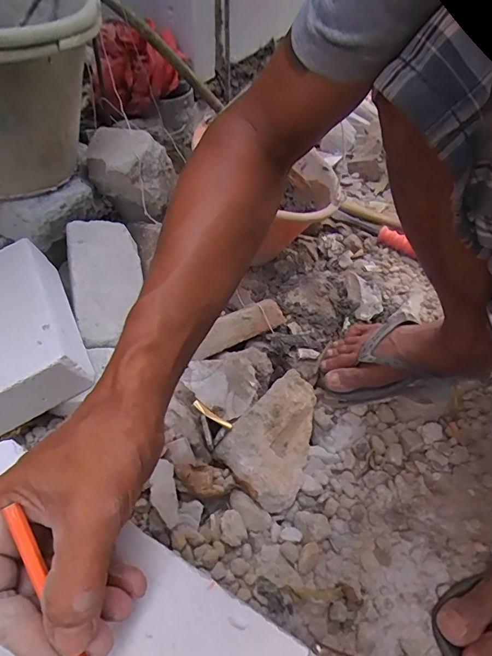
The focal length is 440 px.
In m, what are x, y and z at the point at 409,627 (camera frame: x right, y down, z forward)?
(0.156, 0.286, 0.416)

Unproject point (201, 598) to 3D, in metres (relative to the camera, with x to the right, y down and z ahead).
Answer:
(-0.025, 0.155, 0.251)

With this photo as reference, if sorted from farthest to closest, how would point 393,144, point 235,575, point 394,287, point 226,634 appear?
1. point 394,287
2. point 235,575
3. point 393,144
4. point 226,634

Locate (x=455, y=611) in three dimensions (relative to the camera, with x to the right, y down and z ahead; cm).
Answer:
(19.3, 26.3, 40.3)

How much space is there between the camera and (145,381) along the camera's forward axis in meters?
0.26

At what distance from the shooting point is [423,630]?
41.4 centimetres

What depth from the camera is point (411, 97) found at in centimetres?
24.9

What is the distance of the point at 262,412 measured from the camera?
0.55 metres

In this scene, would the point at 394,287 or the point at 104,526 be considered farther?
the point at 394,287

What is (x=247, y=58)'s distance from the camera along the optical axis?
3.311 feet

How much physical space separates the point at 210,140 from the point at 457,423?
1.538ft

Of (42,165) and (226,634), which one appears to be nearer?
(226,634)

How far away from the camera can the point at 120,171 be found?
0.63 metres

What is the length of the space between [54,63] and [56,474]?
1.491 feet

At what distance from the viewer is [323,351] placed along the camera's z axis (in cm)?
64.9

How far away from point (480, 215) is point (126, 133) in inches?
20.71

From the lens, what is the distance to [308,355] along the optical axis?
2.156 ft

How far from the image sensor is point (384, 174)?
1.13 meters

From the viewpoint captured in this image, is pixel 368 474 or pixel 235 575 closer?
pixel 235 575

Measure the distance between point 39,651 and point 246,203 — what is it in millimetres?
295

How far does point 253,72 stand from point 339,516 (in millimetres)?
988

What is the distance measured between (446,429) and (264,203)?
1.308ft

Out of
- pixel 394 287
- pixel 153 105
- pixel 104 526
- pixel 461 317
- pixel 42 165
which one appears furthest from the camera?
pixel 153 105
